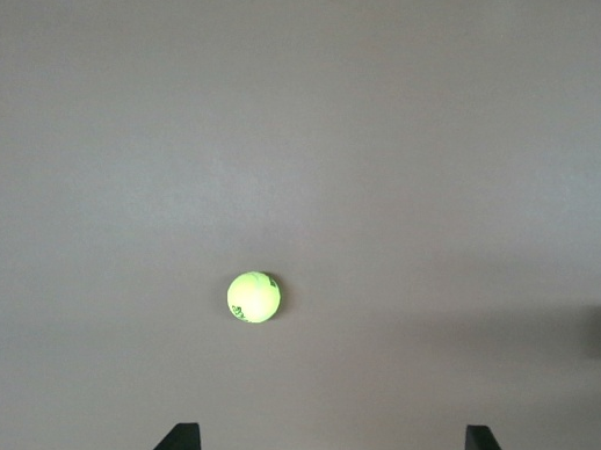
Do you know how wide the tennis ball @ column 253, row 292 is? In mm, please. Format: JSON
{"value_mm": 67}
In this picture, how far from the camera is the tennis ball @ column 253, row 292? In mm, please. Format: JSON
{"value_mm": 584}
